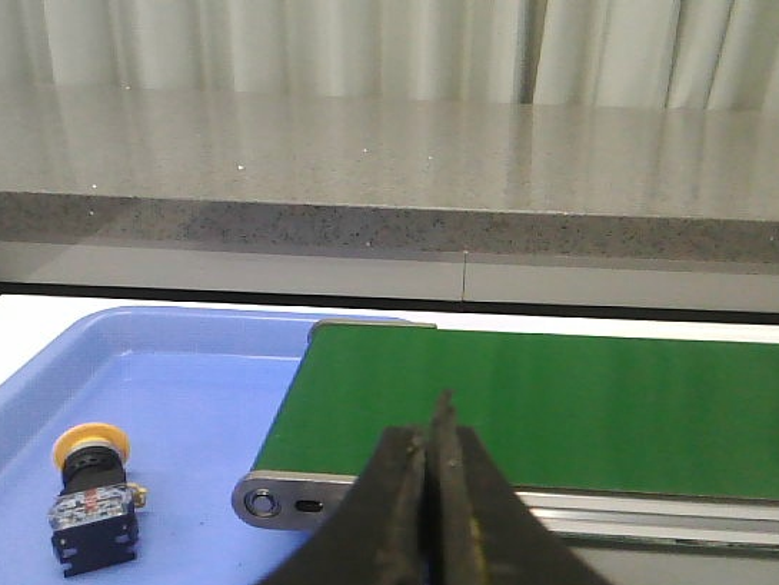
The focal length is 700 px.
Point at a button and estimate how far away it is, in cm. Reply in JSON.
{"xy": [90, 488], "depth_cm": 35.0}
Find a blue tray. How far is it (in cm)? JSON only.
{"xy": [187, 372], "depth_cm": 51.3}
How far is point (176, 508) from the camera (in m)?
0.38
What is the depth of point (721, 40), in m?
1.10
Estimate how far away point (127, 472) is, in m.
0.41
